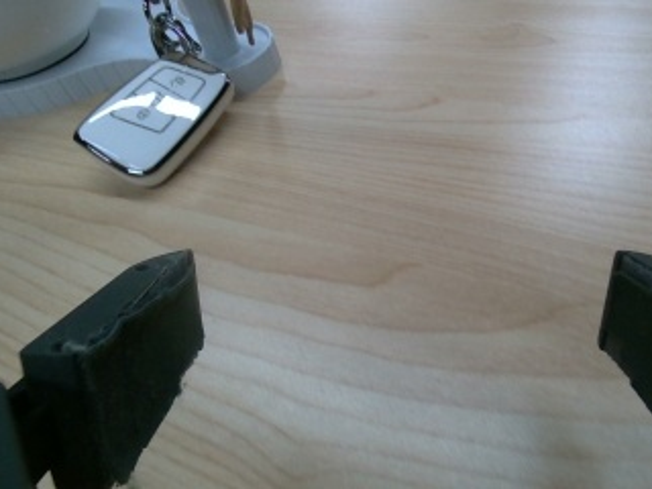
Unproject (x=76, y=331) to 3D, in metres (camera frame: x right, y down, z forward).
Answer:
(-0.034, 0.012, 0.064)

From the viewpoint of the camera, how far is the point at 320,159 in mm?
195

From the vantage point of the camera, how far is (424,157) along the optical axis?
183 millimetres

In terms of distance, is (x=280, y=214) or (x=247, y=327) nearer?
(x=247, y=327)

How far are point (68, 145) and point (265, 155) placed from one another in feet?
0.369

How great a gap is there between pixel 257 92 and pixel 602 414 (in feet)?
0.688

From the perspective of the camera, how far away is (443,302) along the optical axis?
0.457 feet

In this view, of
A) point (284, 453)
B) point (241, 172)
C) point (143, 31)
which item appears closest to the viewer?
point (284, 453)

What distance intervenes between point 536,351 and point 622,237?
0.178 ft

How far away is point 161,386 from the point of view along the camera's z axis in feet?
0.257

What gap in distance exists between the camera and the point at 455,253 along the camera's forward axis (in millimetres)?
150

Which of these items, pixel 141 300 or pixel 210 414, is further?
pixel 210 414

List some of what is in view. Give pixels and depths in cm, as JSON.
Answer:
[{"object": "stand", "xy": [35, 92], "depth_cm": 26.2}, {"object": "fob", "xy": [157, 119], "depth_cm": 19.8}]

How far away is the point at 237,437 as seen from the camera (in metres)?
0.126

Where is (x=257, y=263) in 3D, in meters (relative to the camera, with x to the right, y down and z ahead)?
(-0.024, 0.007, 0.165)

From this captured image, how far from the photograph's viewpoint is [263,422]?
127 mm

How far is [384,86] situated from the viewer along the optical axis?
22.1 centimetres

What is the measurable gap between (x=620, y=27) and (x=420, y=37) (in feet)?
0.341
